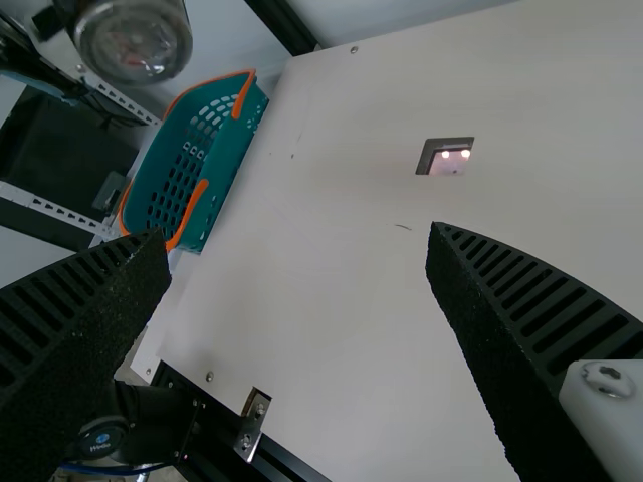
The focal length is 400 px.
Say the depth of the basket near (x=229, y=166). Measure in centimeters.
It's roughly 71.2 cm from the lens.
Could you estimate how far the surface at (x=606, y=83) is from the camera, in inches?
It's roughly 15.2 in from the lens.
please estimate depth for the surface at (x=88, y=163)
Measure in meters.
That's 1.158 m.
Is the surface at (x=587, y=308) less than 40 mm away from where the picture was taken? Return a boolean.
false
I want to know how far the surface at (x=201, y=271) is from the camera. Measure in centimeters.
I'd estimate 67.3 cm.
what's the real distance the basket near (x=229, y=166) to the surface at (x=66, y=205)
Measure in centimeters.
Estimated: 68.8 cm.
